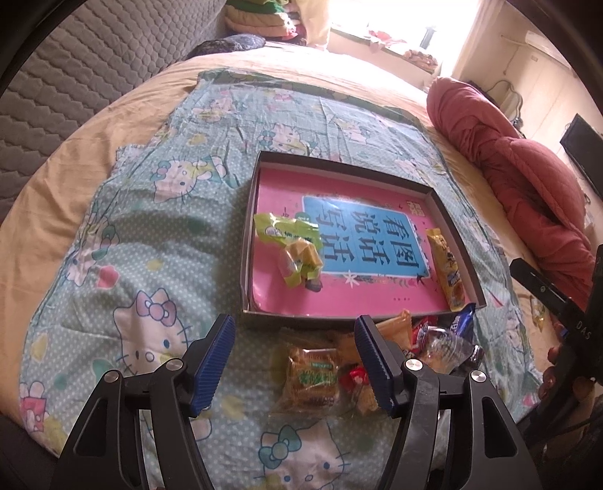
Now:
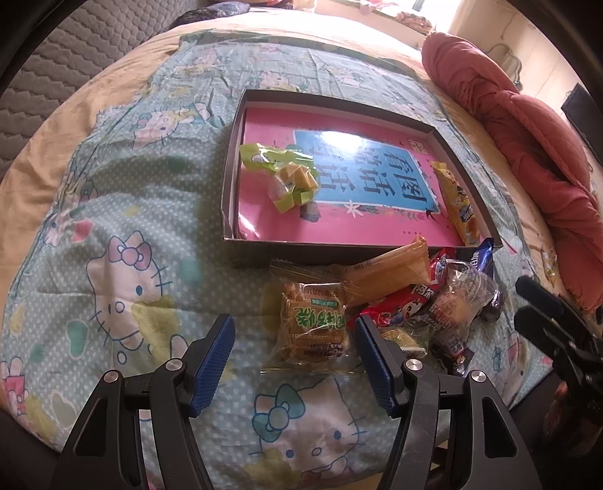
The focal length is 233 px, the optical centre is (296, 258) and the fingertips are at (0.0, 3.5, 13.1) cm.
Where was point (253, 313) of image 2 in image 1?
[263, 369]
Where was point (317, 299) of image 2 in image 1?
[316, 362]
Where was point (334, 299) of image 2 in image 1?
[329, 362]
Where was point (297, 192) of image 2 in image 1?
[304, 269]
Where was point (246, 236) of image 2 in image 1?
[260, 306]
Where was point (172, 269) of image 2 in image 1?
[196, 329]
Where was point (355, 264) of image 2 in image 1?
[349, 332]
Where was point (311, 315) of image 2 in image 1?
[311, 375]
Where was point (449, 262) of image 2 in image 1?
[430, 329]
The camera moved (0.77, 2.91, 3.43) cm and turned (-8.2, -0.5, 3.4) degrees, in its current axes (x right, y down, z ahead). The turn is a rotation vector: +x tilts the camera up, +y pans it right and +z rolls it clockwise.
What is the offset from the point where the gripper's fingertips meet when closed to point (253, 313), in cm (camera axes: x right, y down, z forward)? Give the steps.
Match in image 1: (263, 369)
Lens distortion: too large to triangulate
Depth ≈ 15.0 cm
Right of the camera ≈ -2.9 cm
Down from the camera ≈ 3.7 cm
Offset = (right, down, depth) − fingertips = (-2.9, 3.7, 15.0) − (0.0, 3.5, 13.1) = (-2.9, 0.2, 1.9) cm
Would the fingertips close on that exact spot? no
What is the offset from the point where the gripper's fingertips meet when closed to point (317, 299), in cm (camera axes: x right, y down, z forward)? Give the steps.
Match in image 1: (316, 362)
Lens distortion: too large to triangulate
Depth ≈ 13.9 cm
Right of the camera = (x − centre x) × depth ÷ focal length = (317 − 296) × 13.9 ÷ 233 = 1.3 cm
Down from the camera = (y − centre y) × depth ÷ focal length = (299 − 258) × 13.9 ÷ 233 = 2.4 cm
Offset = (right, down, depth) − fingertips = (1.3, 2.4, 13.9) − (0.0, 3.5, 13.1) = (1.3, -1.1, 0.8) cm
Would the fingertips close on that exact spot? maybe
